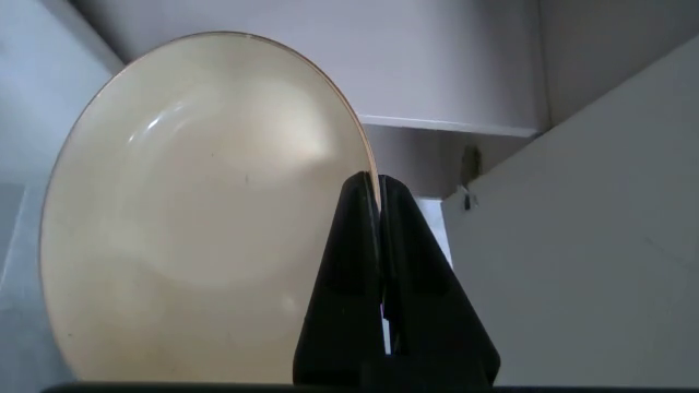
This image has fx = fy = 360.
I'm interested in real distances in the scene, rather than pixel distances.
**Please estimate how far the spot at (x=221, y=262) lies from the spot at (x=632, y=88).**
It comes to 28.5 cm.

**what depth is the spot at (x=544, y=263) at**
It's roughly 35.6 cm from the lens.

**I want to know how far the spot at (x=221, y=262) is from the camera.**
Looks like 17.5 cm.

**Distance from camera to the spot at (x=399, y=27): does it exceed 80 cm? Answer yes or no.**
No

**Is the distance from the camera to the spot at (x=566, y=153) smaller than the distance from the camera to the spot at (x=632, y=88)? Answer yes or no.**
No

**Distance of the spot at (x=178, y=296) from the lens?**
Approximately 17.4 cm.

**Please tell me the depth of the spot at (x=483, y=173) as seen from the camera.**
About 46.4 cm from the camera.

